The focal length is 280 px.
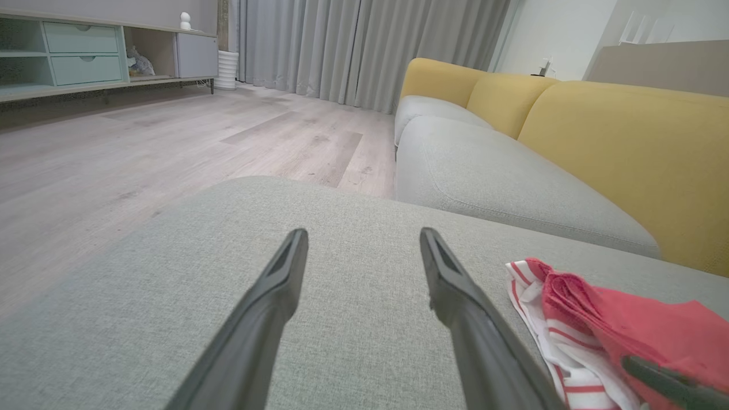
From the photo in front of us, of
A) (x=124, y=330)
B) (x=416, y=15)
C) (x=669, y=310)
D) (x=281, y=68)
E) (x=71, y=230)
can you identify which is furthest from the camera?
(x=281, y=68)

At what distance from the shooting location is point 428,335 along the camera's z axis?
0.679 ft

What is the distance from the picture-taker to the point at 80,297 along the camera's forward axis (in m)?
0.195

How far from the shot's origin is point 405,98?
8.194 feet

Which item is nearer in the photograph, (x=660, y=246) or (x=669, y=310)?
(x=669, y=310)

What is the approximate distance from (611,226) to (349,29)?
3.468 meters

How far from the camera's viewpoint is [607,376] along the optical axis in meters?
0.171

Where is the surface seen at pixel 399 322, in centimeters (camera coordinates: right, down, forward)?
(2.7, 9.1, 21.3)

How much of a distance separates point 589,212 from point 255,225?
27.82 inches

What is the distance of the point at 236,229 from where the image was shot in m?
0.295

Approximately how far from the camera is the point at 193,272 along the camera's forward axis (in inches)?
9.06

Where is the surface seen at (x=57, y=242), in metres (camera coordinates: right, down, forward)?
(-0.805, 0.096, 0.688)

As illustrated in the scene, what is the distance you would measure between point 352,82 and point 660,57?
2.928 meters

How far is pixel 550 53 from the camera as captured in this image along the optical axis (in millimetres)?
2010

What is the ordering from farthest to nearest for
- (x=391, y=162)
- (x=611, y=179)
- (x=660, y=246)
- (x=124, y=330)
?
(x=391, y=162) > (x=611, y=179) > (x=660, y=246) > (x=124, y=330)

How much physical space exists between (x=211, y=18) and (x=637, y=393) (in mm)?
3748

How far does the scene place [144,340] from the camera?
0.172 meters

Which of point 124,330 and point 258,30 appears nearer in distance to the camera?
point 124,330

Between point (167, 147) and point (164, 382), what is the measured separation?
1.543 m

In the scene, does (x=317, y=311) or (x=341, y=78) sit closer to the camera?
(x=317, y=311)

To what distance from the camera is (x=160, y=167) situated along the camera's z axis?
116.3 centimetres

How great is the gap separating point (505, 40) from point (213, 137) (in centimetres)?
303.4

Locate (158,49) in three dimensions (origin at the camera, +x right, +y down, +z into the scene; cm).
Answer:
(-153.5, -115.8, 205.5)
